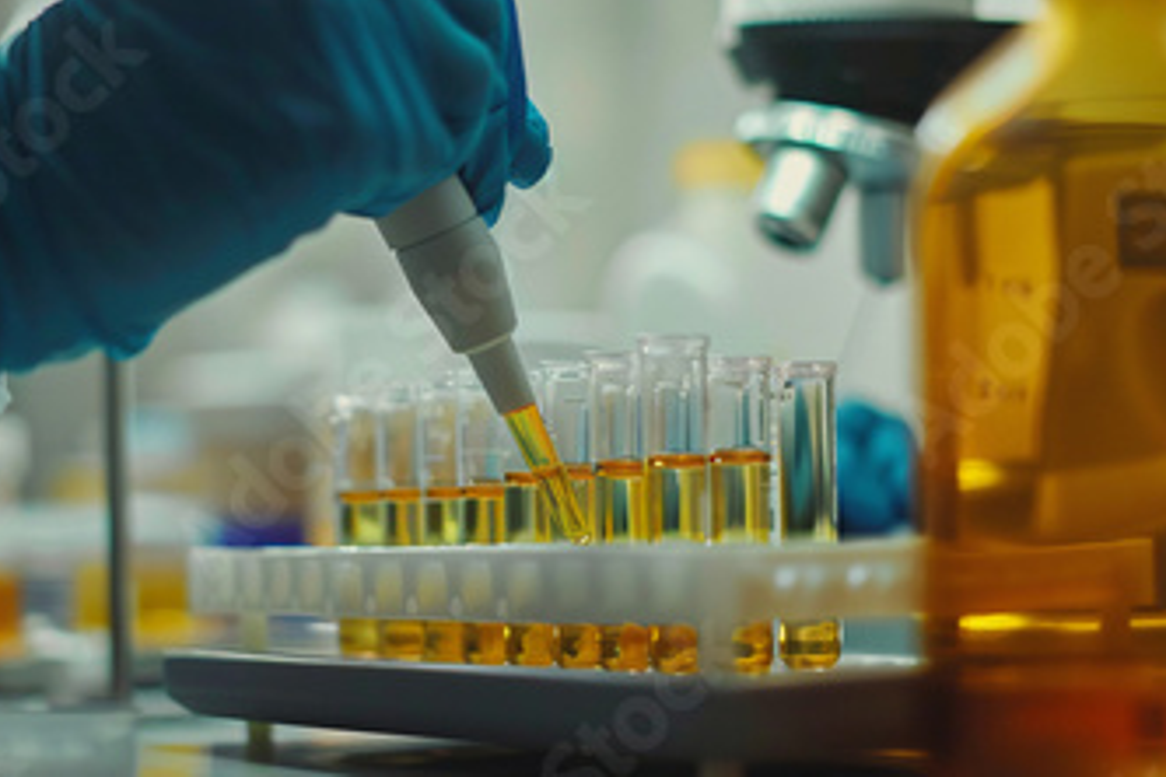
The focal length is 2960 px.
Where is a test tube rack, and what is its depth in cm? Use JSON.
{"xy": [614, 600], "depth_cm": 68.2}
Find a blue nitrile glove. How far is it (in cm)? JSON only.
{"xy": [215, 103], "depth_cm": 72.6}
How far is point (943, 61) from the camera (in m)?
0.93
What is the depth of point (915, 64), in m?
0.93
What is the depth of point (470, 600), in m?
0.72
